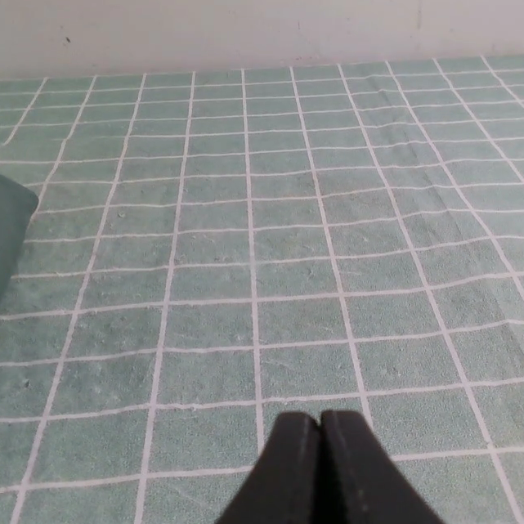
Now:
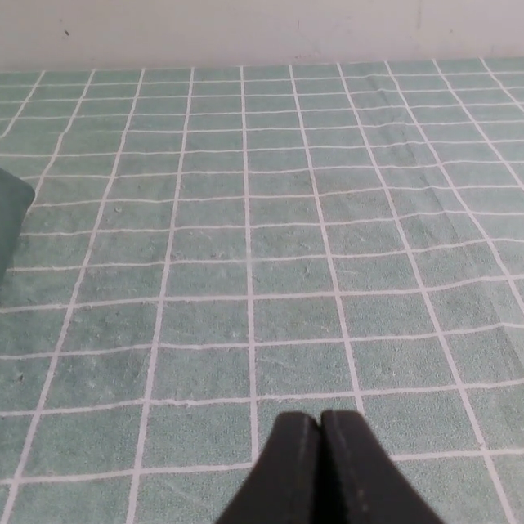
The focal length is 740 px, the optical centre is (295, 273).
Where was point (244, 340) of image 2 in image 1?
[248, 343]
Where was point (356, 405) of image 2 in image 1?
[362, 406]
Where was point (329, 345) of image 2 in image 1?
[334, 346]
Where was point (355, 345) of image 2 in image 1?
[360, 346]
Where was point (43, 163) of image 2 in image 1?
[46, 170]
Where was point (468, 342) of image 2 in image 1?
[473, 340]
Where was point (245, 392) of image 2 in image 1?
[250, 395]
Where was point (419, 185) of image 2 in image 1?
[422, 185]
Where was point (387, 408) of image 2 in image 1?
[393, 408]
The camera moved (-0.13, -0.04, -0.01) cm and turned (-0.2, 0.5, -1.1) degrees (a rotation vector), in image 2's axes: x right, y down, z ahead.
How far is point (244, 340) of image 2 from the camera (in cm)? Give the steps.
In image 1: (248, 343)
Lens distortion: small
With the camera's turn undone = (248, 343) rotated by (0.2, -0.5, 1.1) degrees = (240, 339)
Shift in x = 240 - 244 = -4 px, too small to triangulate
Depth by eye ≈ 38.5 cm
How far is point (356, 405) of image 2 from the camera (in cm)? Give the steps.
In image 1: (362, 406)
Lens distortion: small
With the camera's turn undone = (362, 406) rotated by (0.2, -0.5, 1.1) degrees = (353, 404)
Shift in x = 353 - 356 = -3 px, too small to triangulate
Depth by eye ≈ 34.3 cm
